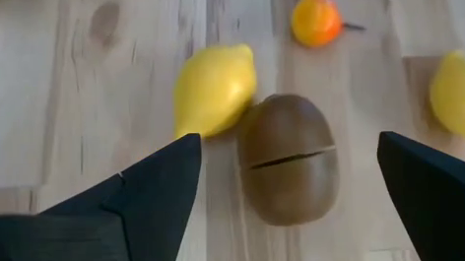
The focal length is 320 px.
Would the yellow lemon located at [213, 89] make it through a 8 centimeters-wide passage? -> yep
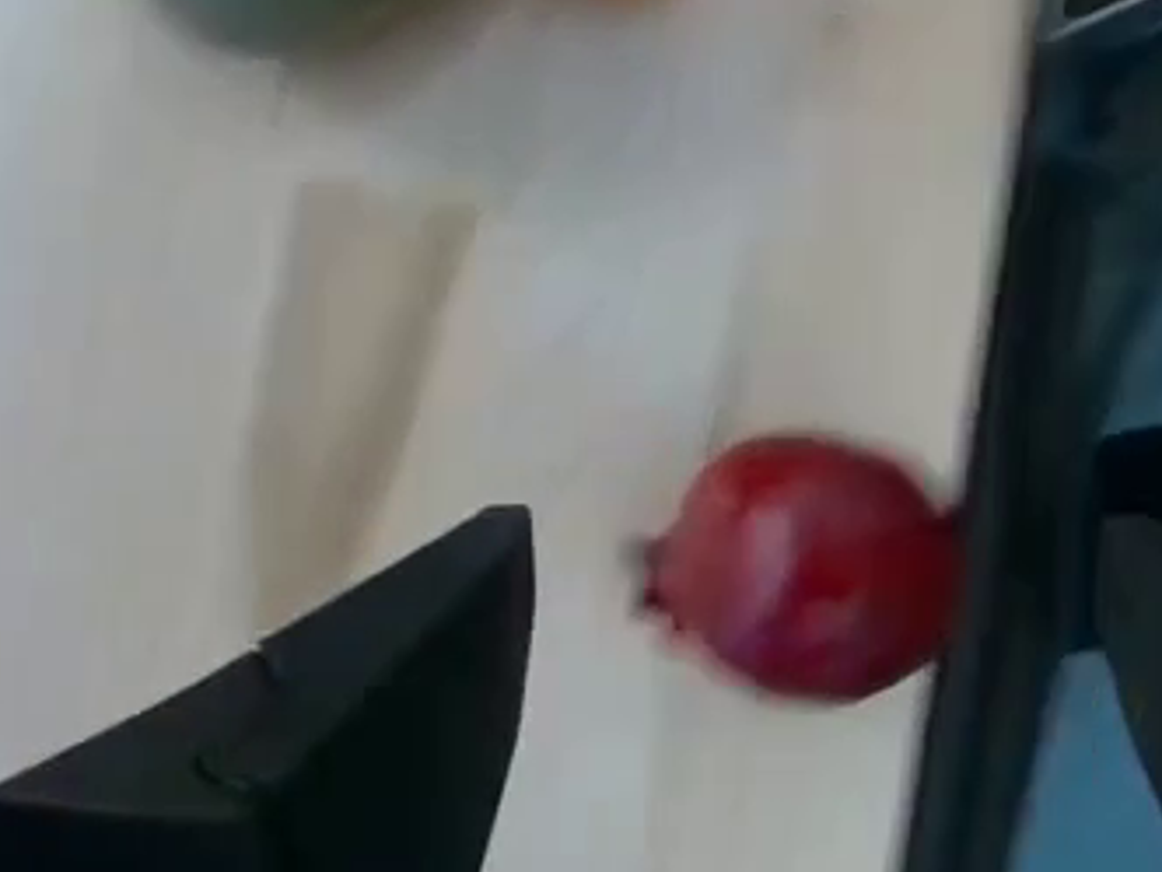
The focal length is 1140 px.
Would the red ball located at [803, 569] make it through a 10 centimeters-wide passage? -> yep
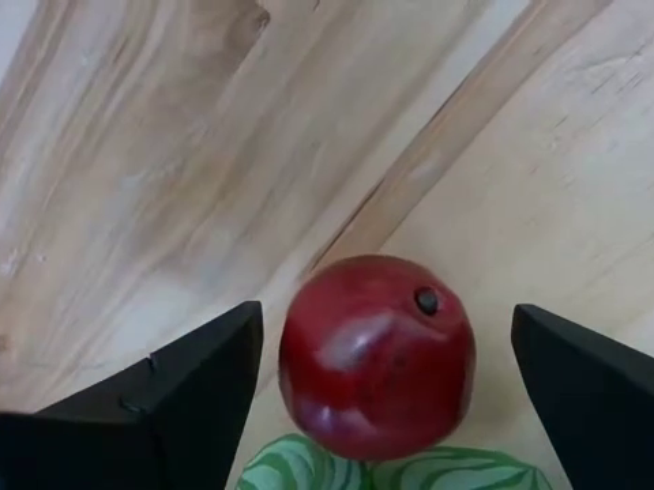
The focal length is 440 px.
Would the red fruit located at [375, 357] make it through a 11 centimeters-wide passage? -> yep
